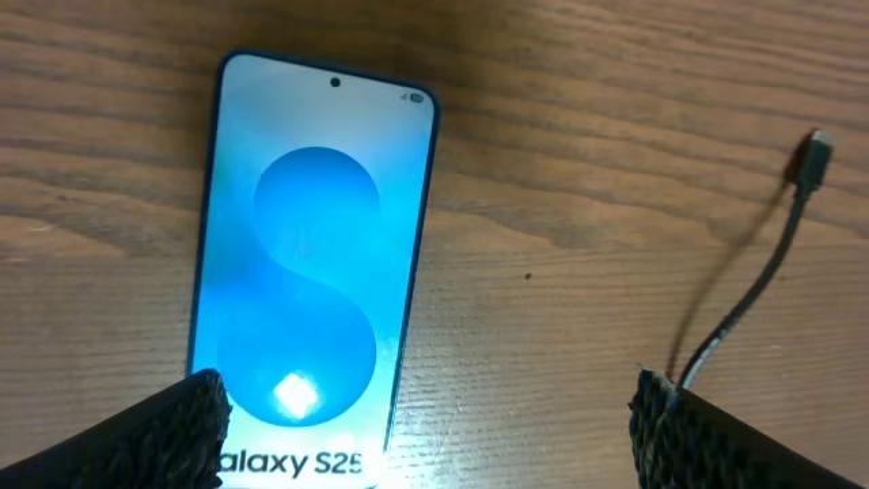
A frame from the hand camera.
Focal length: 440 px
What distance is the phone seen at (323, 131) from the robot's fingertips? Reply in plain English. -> Measured at the fingertips, my distance to the phone seen at (323, 131) is 0.098 m.
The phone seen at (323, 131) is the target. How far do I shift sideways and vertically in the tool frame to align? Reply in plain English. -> The alignment correction needed for the phone seen at (323, 131) in the gripper's frame is 0.038 m left and 0.041 m up.
